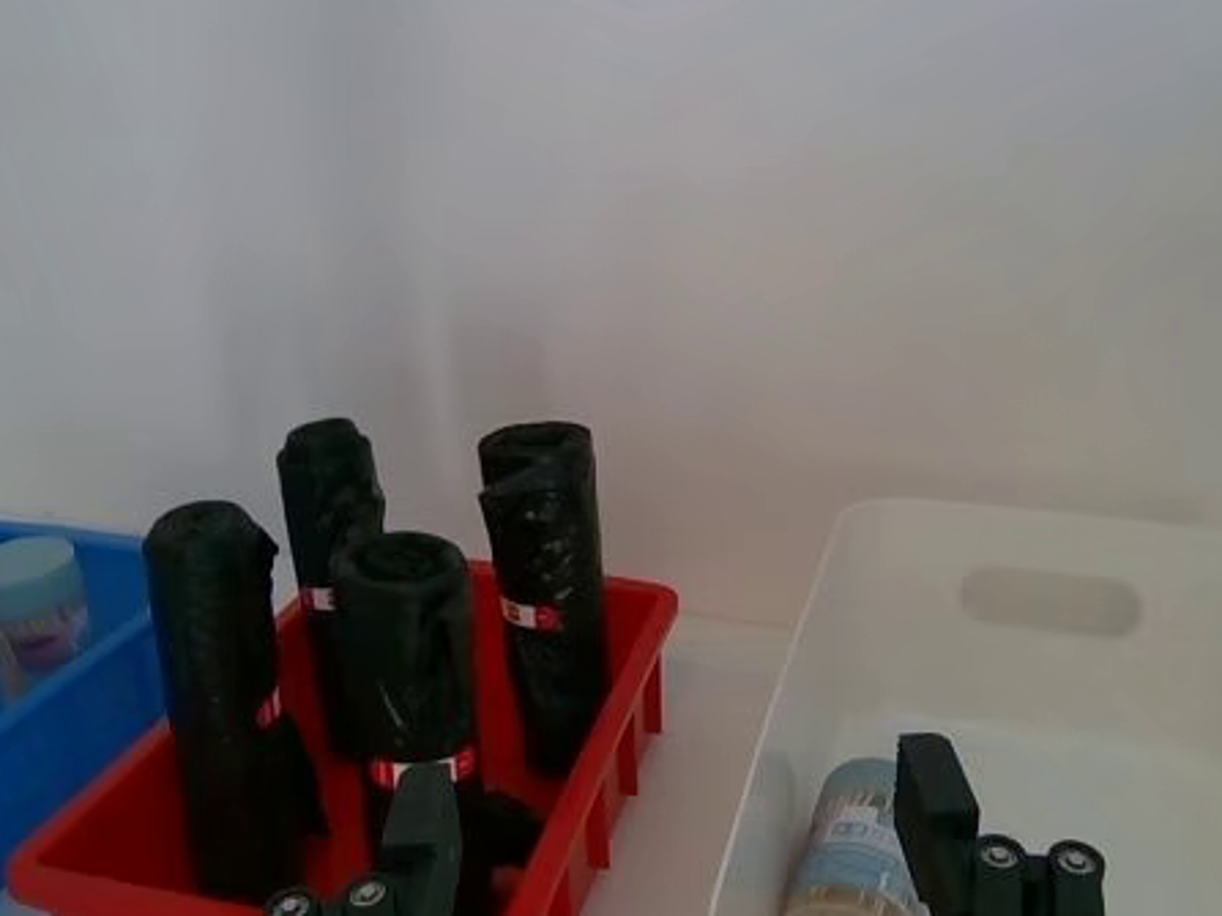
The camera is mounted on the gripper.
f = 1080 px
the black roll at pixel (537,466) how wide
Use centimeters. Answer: 4.3
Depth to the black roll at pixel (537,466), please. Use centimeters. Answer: 42.6
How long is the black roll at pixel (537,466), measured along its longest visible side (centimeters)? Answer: 15.8
